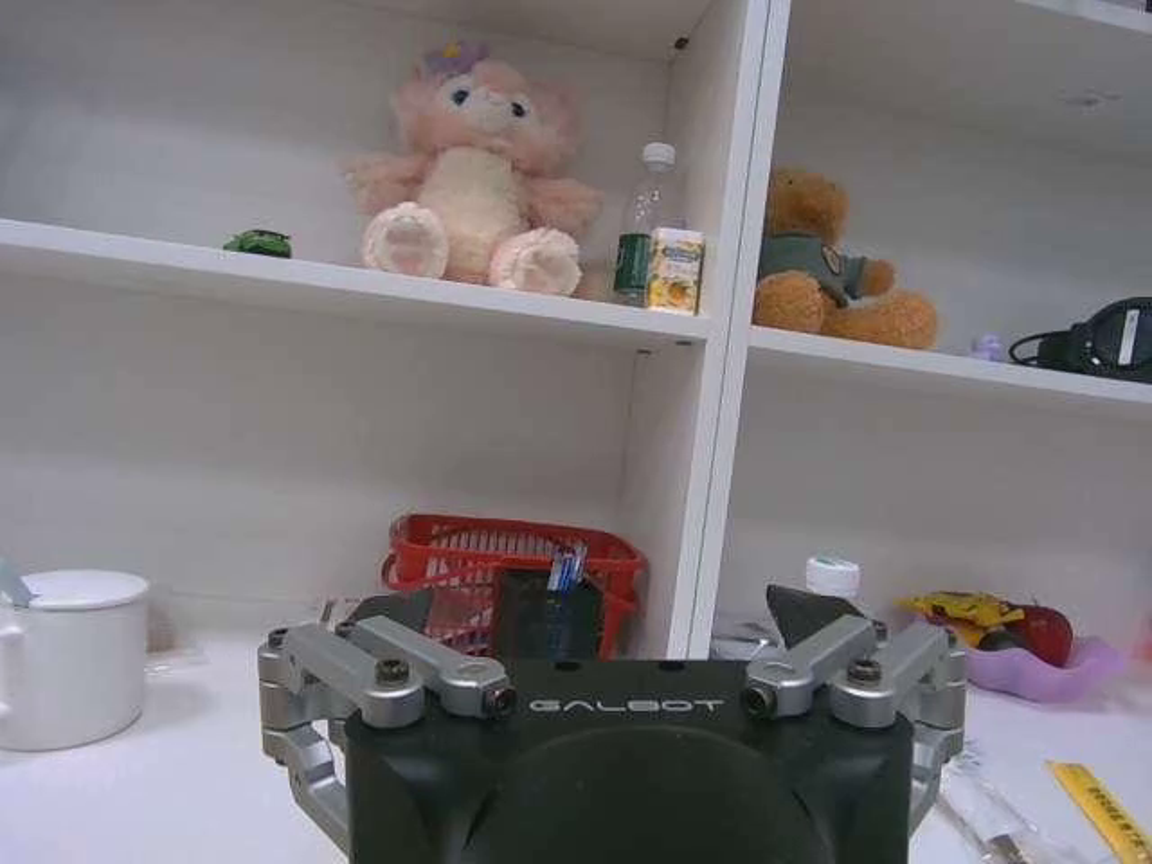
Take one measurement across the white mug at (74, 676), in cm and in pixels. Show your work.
True size: about 11.9 cm
Edge pixels: (74, 571), (74, 747)
Size in pixels = 747 - 571 = 176 px
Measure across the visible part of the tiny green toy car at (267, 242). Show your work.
True size: about 4.9 cm
Edge pixels: (230, 238), (291, 246)
Size in pixels = sqrt((291 - 230)^2 + (246 - 238)^2) = 62 px
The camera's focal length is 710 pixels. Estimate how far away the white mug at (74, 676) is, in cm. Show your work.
Distance = focal length * true size / size in pixels = 710 * 11.9 / 176 = 48.0 cm
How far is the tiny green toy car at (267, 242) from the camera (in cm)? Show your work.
Distance = focal length * true size / size in pixels = 710 * 4.9 / 62 = 56.1 cm
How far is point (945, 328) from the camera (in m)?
0.910
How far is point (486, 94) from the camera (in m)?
0.673
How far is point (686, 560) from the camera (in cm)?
61.6
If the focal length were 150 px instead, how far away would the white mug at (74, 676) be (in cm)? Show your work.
Distance = focal length * true size / size in pixels = 150 * 11.9 / 176 = 10.1 cm
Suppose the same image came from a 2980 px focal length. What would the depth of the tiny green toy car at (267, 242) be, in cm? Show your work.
Distance = focal length * true size / size in pixels = 2980 * 4.9 / 62 = 235.5 cm
